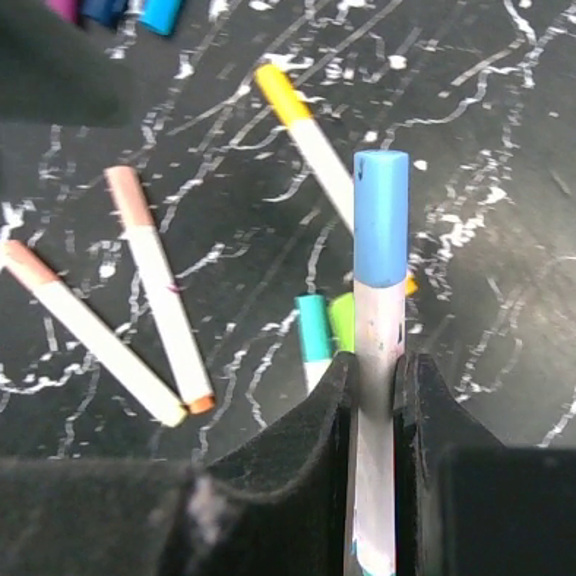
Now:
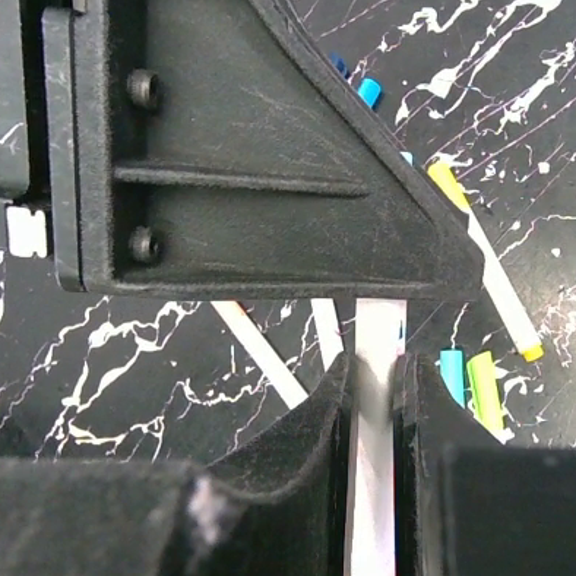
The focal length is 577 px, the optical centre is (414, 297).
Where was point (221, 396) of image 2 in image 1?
[43, 381]
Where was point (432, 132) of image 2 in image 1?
[257, 27]
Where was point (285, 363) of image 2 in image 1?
[115, 332]
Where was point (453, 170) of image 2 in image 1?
[289, 74]
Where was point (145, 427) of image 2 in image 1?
out of view
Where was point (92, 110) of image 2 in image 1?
out of view
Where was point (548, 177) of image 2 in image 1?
[405, 74]
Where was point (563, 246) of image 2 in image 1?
[428, 156]
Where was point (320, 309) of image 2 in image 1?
[146, 263]
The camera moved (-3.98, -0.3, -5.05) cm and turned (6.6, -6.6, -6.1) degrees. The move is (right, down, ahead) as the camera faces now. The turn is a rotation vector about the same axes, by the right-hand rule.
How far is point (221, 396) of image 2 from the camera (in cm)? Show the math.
In image 1: (43, 381)
Lens distortion: small
With the camera's turn undone = (43, 381) rotated by (-6.6, 6.6, 6.1) degrees = (115, 407)
Parallax in x = 115 - 221 = -106 px
Pixels from centre = 115 - 414 = -299 px
Depth = (focal length * move right - pixels from centre * move ahead) / parallax = (577 * (-3.98) - (-299) * (-5.05)) / (-106) = (-2296.46 - 1509.95) / (-106) = -3806.41 / (-106) = 35.9 cm
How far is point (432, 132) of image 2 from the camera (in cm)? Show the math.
In image 1: (257, 27)
Lens distortion: small
With the camera's turn undone = (257, 27) rotated by (-6.6, 6.6, 6.1) degrees = (356, 98)
Parallax in x = 356 - 432 = -76 px
Pixels from centre = 356 - 414 = -58 px
Depth = (focal length * move right - pixels from centre * move ahead) / parallax = (577 * (-3.98) - (-58) * (-5.05)) / (-76) = (-2296.46 - 292.9) / (-76) = -2589.36 / (-76) = 34.1 cm
